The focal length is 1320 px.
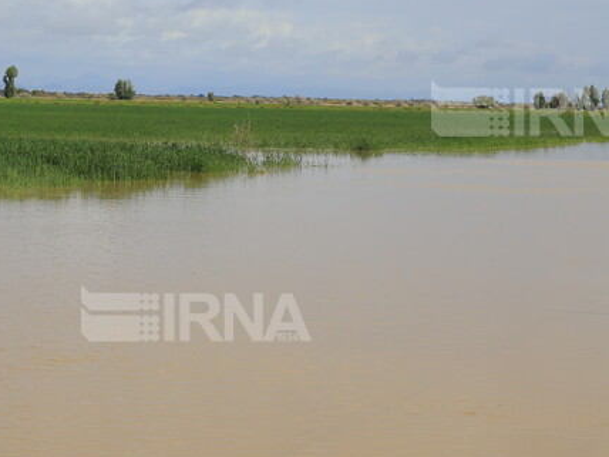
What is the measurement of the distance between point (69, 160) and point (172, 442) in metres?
24.3

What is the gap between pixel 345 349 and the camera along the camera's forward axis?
34.9 ft

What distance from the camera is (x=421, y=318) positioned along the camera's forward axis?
12.2m

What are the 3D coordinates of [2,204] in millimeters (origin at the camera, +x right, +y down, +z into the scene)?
(-5589, -443, 24530)

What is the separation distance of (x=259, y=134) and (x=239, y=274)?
1583 inches

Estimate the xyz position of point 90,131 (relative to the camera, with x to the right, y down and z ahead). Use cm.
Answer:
(-878, -395, 5452)

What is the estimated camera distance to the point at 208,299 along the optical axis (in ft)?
43.3

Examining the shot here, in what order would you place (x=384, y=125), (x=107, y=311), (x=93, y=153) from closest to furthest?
(x=107, y=311), (x=93, y=153), (x=384, y=125)

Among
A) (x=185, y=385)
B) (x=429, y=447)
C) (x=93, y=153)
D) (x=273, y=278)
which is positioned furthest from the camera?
(x=93, y=153)

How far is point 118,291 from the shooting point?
13.8 meters

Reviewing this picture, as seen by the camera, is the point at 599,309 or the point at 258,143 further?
the point at 258,143

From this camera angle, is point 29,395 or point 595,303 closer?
point 29,395

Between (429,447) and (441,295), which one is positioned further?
(441,295)

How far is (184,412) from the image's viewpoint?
8.50 meters

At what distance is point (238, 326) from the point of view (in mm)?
11644

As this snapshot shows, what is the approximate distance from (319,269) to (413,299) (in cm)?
245

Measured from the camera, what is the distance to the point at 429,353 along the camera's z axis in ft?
34.4

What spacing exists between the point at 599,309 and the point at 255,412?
5.42 metres

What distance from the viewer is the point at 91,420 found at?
8212 mm

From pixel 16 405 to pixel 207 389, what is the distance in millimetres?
1332

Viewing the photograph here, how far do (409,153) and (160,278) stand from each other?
3578cm

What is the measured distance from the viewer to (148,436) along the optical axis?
7.86 meters

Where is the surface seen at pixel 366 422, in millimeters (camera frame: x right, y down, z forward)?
(388, 1213, 8258)
